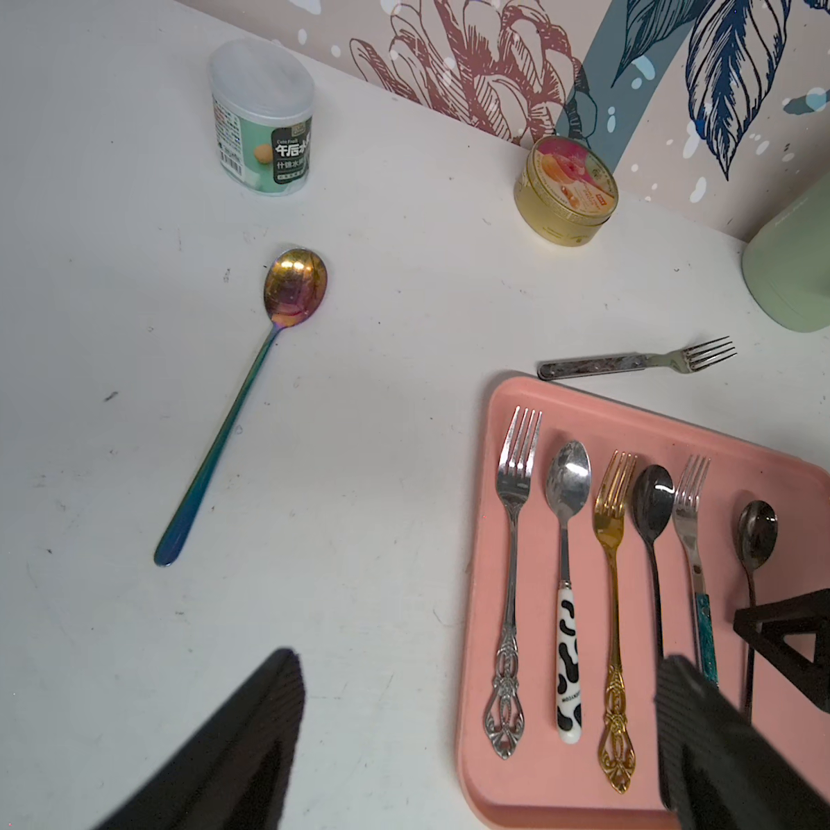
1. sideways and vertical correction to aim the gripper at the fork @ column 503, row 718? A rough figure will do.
Right: 12 mm and down: 195 mm.
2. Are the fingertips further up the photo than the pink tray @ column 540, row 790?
Yes.
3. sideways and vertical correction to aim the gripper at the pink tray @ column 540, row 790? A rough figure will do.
Right: 34 mm and down: 225 mm.
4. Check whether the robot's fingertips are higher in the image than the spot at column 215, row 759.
Yes.
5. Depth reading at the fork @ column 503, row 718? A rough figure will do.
~280 mm.
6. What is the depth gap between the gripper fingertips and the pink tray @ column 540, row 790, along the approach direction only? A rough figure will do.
~88 mm.
